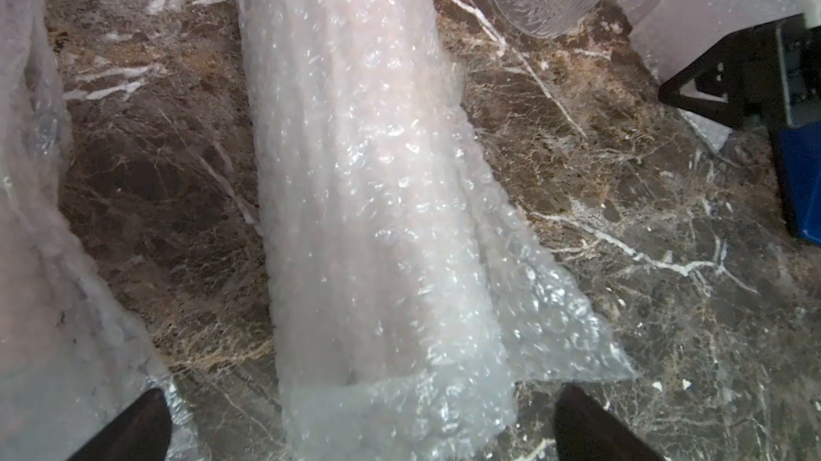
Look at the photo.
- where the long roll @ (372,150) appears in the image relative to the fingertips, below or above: above
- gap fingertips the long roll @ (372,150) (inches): 3
